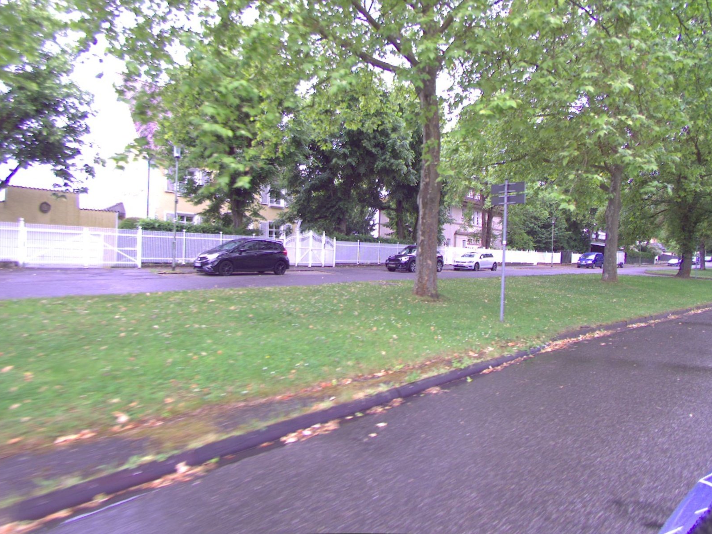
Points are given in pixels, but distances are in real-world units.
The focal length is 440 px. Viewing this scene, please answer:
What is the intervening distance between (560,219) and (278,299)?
172ft

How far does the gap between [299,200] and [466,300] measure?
21.7 meters

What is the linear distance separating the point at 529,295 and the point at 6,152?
18755mm

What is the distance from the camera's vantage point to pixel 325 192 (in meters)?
33.3

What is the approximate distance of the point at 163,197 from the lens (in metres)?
29.8

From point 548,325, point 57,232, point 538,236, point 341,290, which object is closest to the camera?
point 548,325

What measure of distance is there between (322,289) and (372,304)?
2.06 m

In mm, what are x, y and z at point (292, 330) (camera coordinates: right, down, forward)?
(-1010, 973, 7025)

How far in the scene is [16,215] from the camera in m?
20.7

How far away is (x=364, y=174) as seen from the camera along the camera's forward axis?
31.1 meters

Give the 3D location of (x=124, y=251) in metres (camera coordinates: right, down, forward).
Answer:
(-10.21, -0.65, 19.57)

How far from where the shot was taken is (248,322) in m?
7.22

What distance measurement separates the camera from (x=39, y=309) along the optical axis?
287 inches

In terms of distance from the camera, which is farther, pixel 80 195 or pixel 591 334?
pixel 80 195

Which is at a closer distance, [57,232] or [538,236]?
[57,232]

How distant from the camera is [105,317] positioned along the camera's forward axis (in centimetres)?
696

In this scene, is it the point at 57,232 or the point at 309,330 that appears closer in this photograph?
the point at 309,330

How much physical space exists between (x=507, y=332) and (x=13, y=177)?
19038mm

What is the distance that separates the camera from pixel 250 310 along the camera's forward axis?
8130 millimetres

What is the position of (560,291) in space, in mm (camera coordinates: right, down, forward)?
(7311, 849, 15789)

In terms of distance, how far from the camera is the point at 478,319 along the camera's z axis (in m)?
9.32

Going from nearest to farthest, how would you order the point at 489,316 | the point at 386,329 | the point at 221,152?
the point at 221,152 < the point at 386,329 < the point at 489,316

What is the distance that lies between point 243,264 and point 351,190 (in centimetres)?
1988
